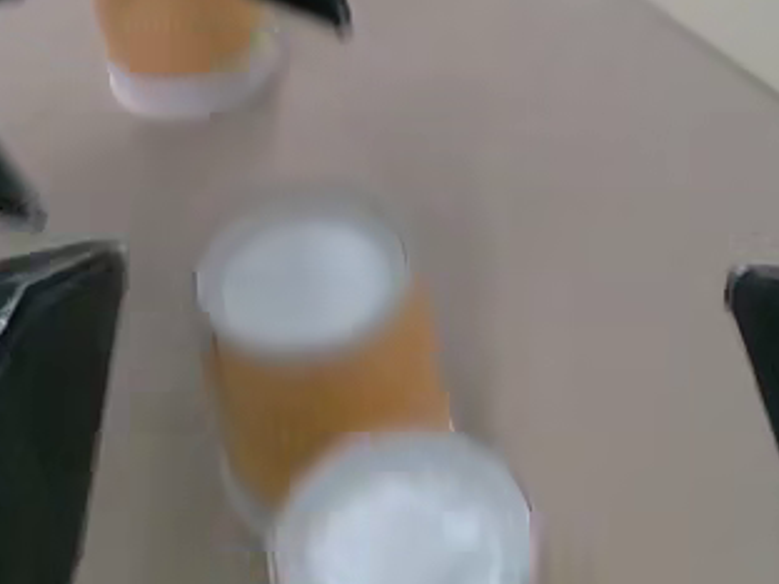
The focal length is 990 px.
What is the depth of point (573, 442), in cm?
28.9
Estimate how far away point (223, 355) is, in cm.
22.9
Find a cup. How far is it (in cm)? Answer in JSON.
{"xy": [323, 333], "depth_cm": 21.9}
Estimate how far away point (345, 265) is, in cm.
23.2
